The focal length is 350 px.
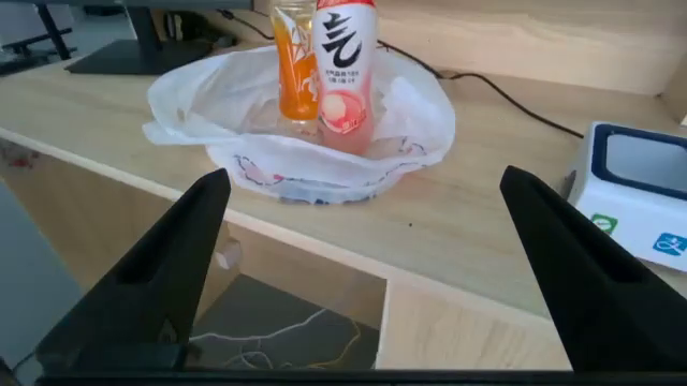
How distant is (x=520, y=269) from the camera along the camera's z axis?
0.290 meters

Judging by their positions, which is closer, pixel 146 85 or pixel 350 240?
pixel 350 240

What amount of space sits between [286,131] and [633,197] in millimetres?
366

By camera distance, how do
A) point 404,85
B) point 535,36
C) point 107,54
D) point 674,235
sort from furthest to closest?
point 107,54 > point 535,36 > point 404,85 > point 674,235

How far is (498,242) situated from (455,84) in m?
0.363

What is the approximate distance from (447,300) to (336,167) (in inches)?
6.20

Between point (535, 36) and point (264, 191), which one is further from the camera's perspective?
point (535, 36)

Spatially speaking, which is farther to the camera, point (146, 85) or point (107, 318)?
point (146, 85)

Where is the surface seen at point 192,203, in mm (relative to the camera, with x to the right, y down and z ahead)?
(-43, 4, 101)

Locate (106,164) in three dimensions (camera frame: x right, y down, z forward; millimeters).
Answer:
(-296, -32, 438)

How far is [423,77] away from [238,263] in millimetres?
1237

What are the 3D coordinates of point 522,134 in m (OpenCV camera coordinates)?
(0.238, -0.073, 0.459)

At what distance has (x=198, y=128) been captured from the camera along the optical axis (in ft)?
1.289

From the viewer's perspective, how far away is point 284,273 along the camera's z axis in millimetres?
1298

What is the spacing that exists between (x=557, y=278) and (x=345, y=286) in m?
1.098

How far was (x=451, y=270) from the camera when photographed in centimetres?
29.3

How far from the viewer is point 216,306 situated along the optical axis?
54.37 inches

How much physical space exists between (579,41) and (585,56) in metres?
0.028

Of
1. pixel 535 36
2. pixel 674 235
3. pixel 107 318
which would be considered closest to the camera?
pixel 107 318

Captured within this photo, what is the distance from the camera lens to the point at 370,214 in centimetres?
34.6

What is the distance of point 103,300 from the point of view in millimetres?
68

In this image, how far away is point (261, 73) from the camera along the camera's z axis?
1.572 ft

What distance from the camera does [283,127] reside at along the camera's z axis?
1.526 feet
